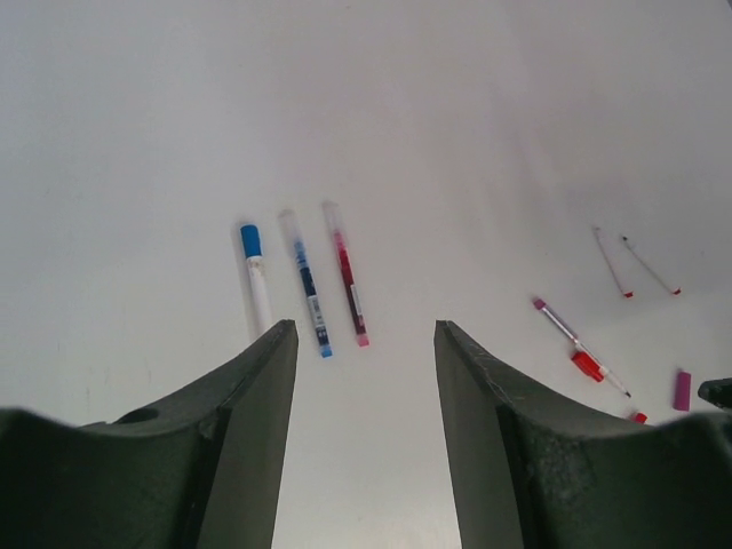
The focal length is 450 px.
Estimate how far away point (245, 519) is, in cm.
8.9
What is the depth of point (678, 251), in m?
0.518
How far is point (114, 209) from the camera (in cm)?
40.7
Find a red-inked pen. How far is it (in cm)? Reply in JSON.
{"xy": [332, 208], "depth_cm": 44.9}
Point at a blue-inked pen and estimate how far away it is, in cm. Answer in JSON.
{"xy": [288, 217], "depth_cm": 43.8}
